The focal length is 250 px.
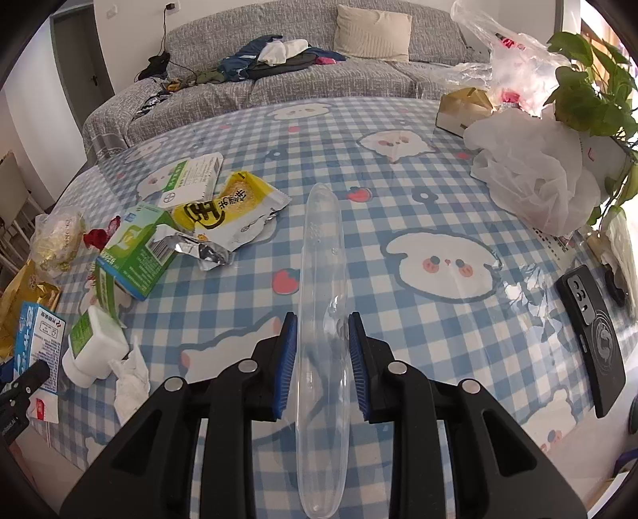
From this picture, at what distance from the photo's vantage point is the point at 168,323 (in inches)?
6.54

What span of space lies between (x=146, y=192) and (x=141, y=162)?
13.8 centimetres

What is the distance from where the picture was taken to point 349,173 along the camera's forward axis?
0.263 meters

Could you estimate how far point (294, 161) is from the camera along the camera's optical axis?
28.1cm

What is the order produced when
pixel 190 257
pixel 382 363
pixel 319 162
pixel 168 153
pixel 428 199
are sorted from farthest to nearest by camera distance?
pixel 168 153 → pixel 319 162 → pixel 428 199 → pixel 190 257 → pixel 382 363

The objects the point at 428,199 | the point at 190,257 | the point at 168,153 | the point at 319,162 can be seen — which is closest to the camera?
the point at 190,257

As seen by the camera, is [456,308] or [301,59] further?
[301,59]

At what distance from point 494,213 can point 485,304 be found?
0.120 m

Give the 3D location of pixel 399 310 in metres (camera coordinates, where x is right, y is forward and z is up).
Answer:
(0.053, 0.169, -0.036)

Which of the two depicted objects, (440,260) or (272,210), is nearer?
(440,260)

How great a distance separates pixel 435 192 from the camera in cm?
24.2

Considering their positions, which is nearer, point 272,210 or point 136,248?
point 136,248

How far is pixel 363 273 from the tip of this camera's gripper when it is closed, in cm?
7.0

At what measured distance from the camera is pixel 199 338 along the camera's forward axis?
0.160 m

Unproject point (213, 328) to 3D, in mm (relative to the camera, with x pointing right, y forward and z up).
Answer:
(-83, 165, -51)

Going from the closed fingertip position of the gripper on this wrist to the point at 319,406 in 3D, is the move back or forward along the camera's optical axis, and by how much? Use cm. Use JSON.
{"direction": "back", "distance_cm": 2.1}

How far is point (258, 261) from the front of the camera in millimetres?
198

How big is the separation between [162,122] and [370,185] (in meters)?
1.037

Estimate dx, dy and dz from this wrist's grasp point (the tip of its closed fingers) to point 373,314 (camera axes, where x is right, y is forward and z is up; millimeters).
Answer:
(33, 39, -2)

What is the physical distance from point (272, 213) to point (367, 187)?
102 mm

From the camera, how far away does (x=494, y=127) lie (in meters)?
0.241

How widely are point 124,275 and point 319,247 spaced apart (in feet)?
0.519

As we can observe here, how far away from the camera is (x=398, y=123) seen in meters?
0.347

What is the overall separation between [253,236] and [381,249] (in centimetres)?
11.2

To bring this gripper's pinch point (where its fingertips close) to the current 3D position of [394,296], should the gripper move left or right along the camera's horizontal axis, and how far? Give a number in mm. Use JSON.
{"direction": "right", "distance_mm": 49}

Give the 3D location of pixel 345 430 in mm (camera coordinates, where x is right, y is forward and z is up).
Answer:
(10, 104, -88)

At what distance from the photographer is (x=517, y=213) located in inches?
8.65
